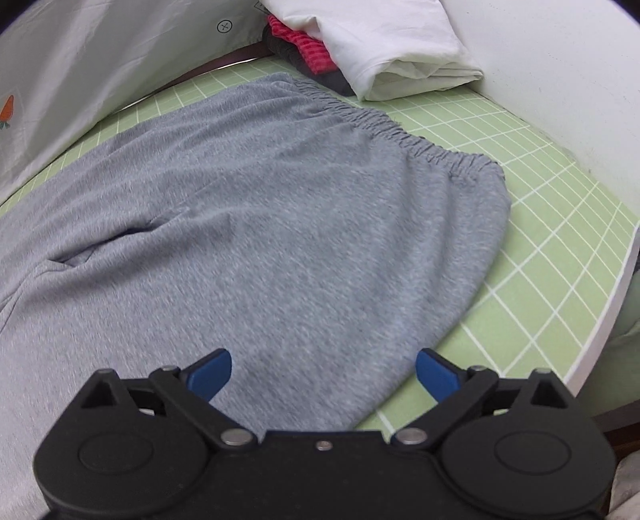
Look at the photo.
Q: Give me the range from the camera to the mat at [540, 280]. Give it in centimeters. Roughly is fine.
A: 19 centimeters
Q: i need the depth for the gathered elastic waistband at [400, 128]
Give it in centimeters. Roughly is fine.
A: 27 centimeters
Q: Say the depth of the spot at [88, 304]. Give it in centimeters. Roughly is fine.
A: 17 centimeters
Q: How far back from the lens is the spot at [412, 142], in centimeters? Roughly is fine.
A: 25 centimeters
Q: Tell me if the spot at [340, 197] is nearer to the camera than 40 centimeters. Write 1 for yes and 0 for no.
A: 1
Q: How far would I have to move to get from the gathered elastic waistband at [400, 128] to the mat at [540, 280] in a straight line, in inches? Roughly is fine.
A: 8 inches
